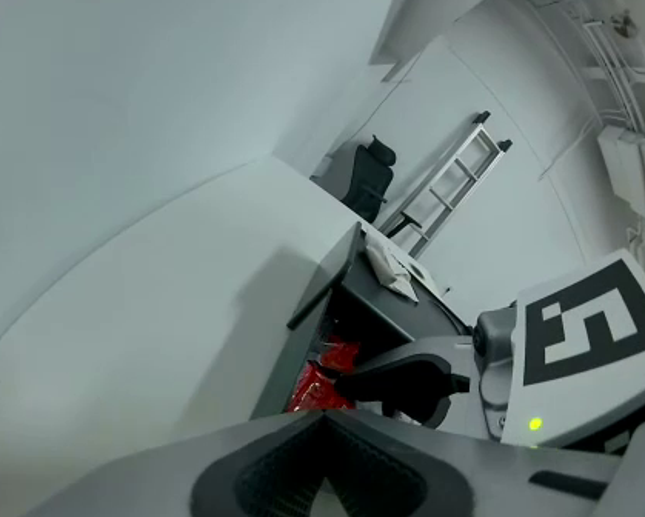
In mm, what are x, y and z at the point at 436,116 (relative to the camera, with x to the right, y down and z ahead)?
(1028, -1341, 1908)

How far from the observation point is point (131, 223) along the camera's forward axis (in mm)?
183

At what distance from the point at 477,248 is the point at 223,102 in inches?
117.22

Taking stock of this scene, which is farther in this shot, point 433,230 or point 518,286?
point 518,286

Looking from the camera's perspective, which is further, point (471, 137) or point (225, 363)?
point (471, 137)

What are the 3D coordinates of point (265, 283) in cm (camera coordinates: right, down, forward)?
(-5.9, 2.6, 23.6)

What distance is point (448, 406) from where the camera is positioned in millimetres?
99

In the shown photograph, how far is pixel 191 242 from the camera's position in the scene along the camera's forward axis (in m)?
0.213

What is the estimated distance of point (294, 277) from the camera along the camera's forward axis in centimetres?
27.5

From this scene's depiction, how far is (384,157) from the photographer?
2.012 m

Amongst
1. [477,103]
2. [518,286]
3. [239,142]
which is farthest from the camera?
[518,286]

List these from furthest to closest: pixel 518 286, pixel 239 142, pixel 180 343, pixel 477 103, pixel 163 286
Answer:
pixel 518 286 → pixel 477 103 → pixel 239 142 → pixel 163 286 → pixel 180 343

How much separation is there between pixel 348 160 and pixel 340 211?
1.736 metres

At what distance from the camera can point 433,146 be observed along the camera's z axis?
2.045m

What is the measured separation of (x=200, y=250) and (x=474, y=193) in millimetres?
2713

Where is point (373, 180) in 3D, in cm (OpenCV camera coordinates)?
(44.6, -69.8, 203.6)

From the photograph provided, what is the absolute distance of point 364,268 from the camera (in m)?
0.227

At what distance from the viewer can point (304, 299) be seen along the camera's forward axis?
22.9 centimetres

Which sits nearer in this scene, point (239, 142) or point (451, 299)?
point (239, 142)

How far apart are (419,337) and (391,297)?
0.047 metres

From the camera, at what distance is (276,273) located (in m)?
0.260

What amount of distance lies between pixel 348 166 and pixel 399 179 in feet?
1.686

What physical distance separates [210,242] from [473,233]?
2851 mm
